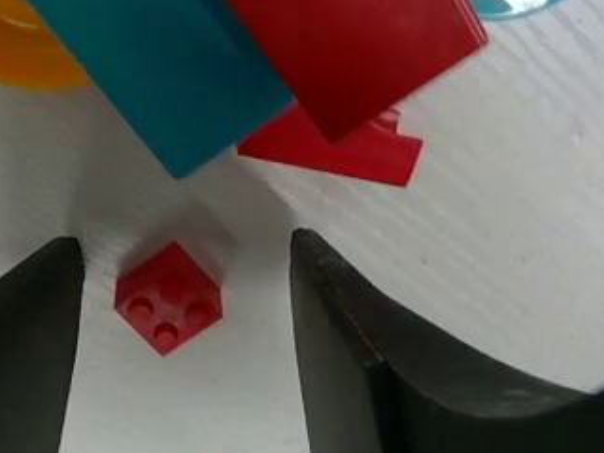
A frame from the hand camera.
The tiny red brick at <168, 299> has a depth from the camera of 15.1 cm.
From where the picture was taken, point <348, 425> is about 9.1 cm away.
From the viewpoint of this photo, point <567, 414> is 4.3 cm away.
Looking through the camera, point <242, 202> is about 14.9 cm away.
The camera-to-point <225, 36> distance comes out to 8.5 cm.
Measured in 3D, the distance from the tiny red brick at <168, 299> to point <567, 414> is 11.5 cm.
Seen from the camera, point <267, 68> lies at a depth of 8.8 cm.
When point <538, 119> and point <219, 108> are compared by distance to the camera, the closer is point <219, 108>.
